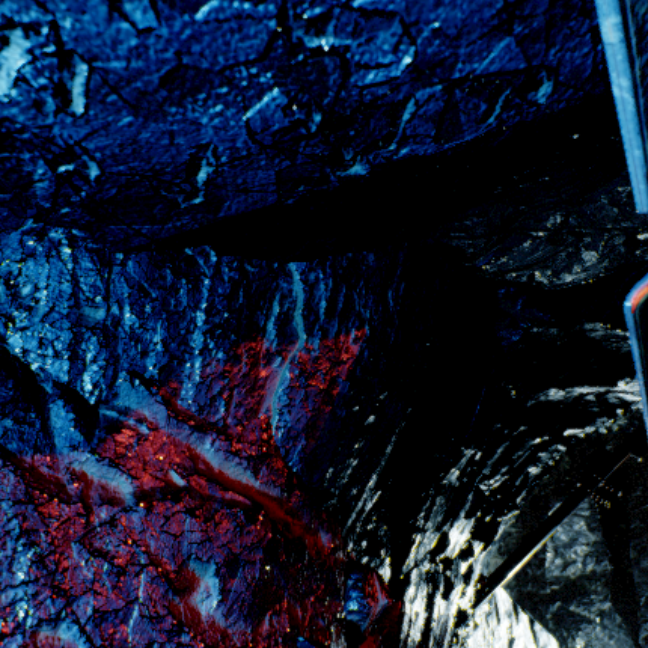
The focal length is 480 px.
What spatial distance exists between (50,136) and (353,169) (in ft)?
1.67

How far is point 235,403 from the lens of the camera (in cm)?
172

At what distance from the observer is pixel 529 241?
97.4 inches

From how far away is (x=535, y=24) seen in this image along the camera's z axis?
0.77 meters

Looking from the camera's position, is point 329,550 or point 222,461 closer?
point 222,461

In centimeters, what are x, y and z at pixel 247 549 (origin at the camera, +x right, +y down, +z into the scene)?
(-25, 75, 153)

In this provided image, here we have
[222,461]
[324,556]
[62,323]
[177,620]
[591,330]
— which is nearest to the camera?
[177,620]

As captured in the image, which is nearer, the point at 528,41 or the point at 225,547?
the point at 528,41

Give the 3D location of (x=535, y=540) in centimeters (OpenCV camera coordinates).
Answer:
(375, 385, 815)

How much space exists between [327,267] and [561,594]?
50.5ft

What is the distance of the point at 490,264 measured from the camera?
259cm

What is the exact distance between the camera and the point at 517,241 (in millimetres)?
2472

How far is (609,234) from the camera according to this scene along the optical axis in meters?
2.57

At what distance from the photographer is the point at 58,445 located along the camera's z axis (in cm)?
137

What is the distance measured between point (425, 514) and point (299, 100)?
10.5 ft

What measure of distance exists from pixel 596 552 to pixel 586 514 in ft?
3.48

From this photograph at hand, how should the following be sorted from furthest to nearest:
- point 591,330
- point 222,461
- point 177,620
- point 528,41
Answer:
point 591,330, point 222,461, point 177,620, point 528,41

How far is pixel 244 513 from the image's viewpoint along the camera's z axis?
1.56m

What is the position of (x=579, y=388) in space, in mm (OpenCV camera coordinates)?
(2197, 567, 4077)

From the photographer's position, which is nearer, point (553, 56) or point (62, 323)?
point (553, 56)

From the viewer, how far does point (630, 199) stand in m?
2.17

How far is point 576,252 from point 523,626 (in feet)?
30.8

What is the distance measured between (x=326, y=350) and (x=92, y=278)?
84 centimetres
